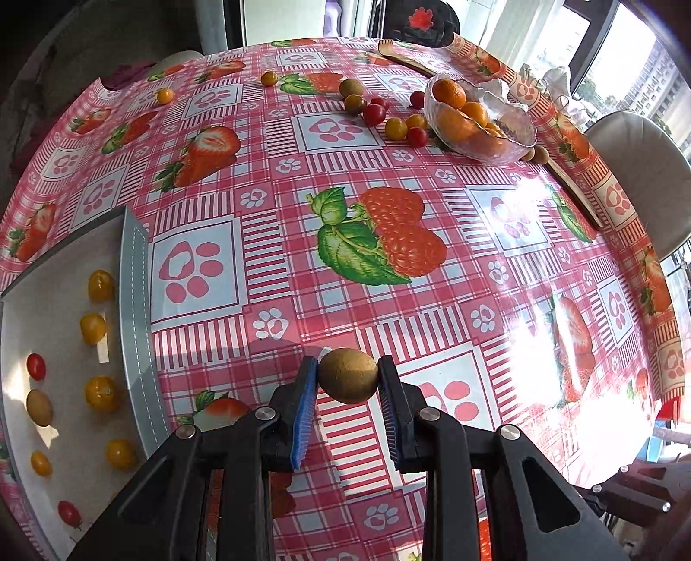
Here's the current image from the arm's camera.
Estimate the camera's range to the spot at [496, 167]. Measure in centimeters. Roughly 22.0 centimetres.
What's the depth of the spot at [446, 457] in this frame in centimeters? Roughly 5.9 centimetres.
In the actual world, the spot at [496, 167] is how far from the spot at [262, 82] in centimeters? Roughly 28.9 centimetres.
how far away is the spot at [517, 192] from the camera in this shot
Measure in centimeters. Roughly 21.0 centimetres.
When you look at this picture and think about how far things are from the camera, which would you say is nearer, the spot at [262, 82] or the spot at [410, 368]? The spot at [410, 368].
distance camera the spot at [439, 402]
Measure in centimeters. Roughly 13.4 centimetres.
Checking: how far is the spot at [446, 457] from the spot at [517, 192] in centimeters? Roughly 25.1 centimetres.
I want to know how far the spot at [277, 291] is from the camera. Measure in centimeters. Roughly 14.9 centimetres.
